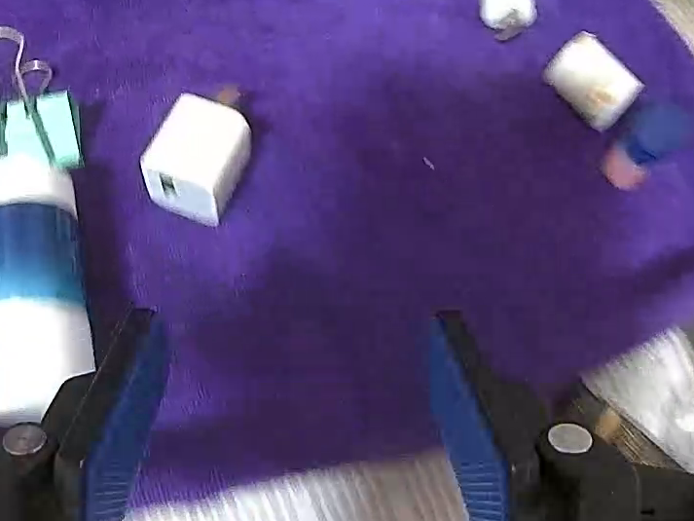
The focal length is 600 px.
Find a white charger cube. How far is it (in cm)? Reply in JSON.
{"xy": [195, 160], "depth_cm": 18.3}
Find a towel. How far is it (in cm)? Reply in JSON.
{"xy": [421, 173], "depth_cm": 21.7}
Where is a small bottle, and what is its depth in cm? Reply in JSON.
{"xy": [32, 340], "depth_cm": 14.3}
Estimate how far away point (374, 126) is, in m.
0.227
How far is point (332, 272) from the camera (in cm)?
19.4
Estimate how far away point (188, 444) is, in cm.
16.1
